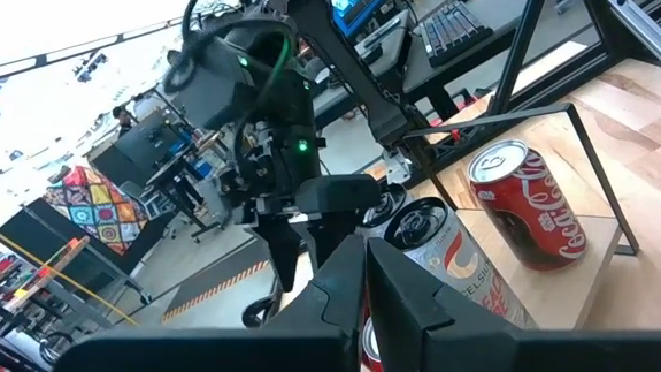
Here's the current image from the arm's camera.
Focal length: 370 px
The distance from the camera to the spot at pixel [36, 81] is 4.5 metres.
Subtracting the depth of the spot at pixel [254, 241] from that of the spot at pixel [159, 218] gives 2.1 metres.
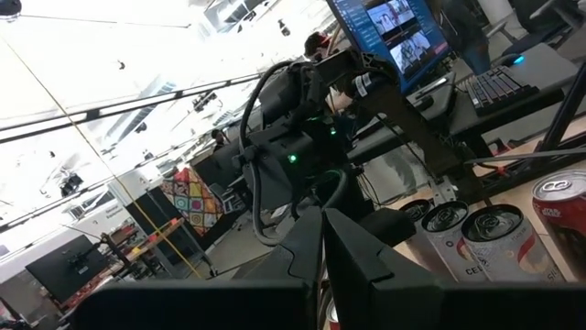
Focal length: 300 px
The distance from the camera to the spot at pixel [52, 280] is 2.5 metres.
Subtracting the depth of the spot at pixel [280, 170] from that of the spot at pixel [196, 120] gives 5.1 metres.
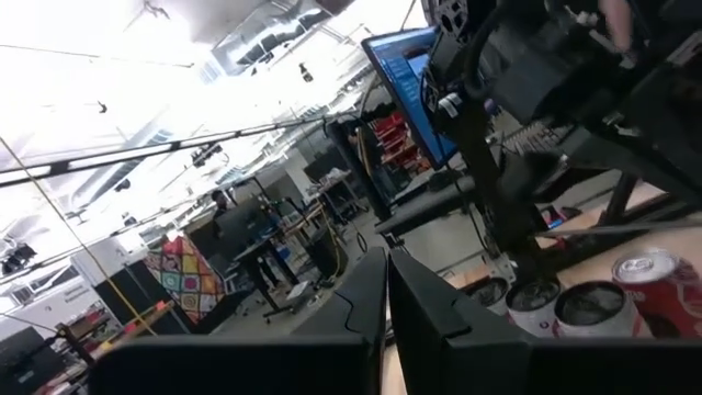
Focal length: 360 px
The distance from the camera to the spot at pixel [352, 66] is 5.1 metres.
Subtracting the depth of the spot at pixel [459, 175] from that of the spot at pixel [236, 300] gives 4.6 metres.
